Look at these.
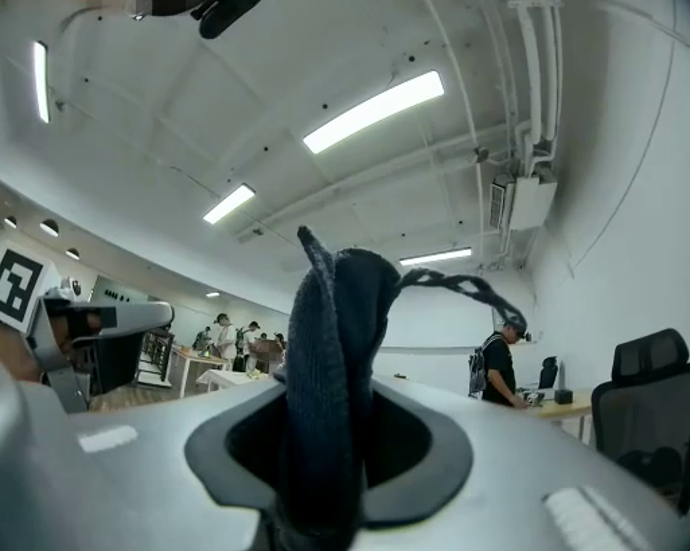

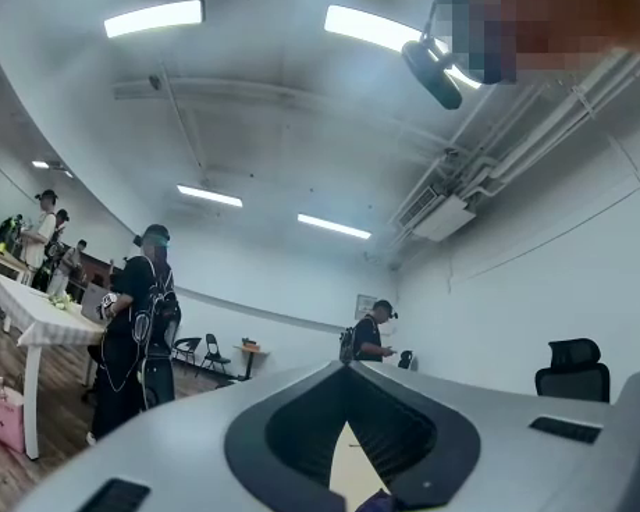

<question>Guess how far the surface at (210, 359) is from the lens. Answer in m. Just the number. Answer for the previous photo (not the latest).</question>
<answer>3.07</answer>
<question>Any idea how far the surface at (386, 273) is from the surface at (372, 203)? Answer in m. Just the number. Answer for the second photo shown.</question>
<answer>2.01</answer>
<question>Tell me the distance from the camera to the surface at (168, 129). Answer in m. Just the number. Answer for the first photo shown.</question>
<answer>1.94</answer>
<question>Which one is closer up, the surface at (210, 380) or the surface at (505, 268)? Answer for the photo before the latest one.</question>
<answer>surface at (210, 380)</answer>
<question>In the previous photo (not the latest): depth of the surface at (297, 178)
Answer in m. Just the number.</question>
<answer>2.94</answer>
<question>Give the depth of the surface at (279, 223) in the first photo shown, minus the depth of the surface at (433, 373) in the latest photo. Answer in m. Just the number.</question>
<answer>1.09</answer>
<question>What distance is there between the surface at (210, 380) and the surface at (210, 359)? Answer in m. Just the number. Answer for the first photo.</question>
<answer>1.50</answer>
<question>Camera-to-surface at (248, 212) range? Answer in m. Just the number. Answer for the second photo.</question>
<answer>4.46</answer>
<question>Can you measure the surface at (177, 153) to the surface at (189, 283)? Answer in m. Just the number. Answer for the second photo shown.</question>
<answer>2.61</answer>
